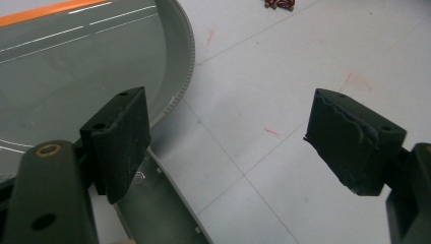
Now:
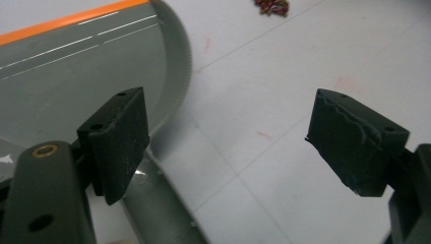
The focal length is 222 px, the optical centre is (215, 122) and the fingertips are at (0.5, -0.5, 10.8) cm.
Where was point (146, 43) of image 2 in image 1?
[144, 34]
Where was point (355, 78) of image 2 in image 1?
[365, 75]
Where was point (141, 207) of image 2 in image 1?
[139, 210]
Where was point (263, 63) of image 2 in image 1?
[269, 57]
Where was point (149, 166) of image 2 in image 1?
[148, 164]
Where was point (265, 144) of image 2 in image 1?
[273, 142]
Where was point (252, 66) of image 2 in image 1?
[258, 60]
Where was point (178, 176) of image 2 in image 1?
[179, 176]
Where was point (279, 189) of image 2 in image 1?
[287, 191]
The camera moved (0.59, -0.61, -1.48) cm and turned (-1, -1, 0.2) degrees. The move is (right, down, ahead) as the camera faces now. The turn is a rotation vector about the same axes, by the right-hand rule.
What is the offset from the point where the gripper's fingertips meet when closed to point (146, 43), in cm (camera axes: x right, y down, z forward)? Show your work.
In image 1: (144, 34)
Lens distortion: small
With the camera's turn undone = (144, 34) rotated by (1, 1, -0.2) degrees = (147, 30)
Disparity in y = 30 - 43 = -13 px
Pixels from centre = 30 - 122 = -92 px
Depth = (focal length * move down - pixels from centre * move ahead) / disparity = (222 * (-0.61) - (-92) * (-1.48)) / (-13) = (-135.42 - 136.16) / (-13) = -271.58 / (-13) = 20.9 cm
Right of the camera = (x - centre x) * depth / focal length = (146 - 215) * 20.9 / 222 = -6.5 cm
Down from the camera = (y - centre y) * depth / focal length = (43 - 122) * 20.9 / 222 = -7.4 cm
Offset = (right, down, depth) - fingertips = (-6.5, -7.4, 20.9) - (0.5, -0.5, 10.8) = (-7.0, -6.9, 10.1) cm
Would the fingertips close on that exact spot? no
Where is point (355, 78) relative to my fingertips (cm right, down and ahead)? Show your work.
In image 1: (365, 75)
Lens distortion: small
With the camera's turn undone = (365, 75) rotated by (1, 1, -0.2) degrees = (371, 70)
Disparity in x = 371 - 355 = 16 px
Pixels from centre = 371 - 215 = 156 px
Depth = (focal length * move right - pixels from centre * move ahead) / disparity = (222 * 0.59 - 156 * (-1.48)) / 16 = (130.98 - (-230.88)) / 16 = 361.86 / 16 = 22.6 cm
Right of the camera = (x - centre x) * depth / focal length = (355 - 215) * 22.6 / 222 = 14.3 cm
Down from the camera = (y - centre y) * depth / focal length = (78 - 122) * 22.6 / 222 = -4.5 cm
Offset = (right, down, depth) - fingertips = (14.3, -4.5, 22.6) - (0.5, -0.5, 10.8) = (13.8, -4.0, 11.8) cm
Would the fingertips close on that exact spot? no
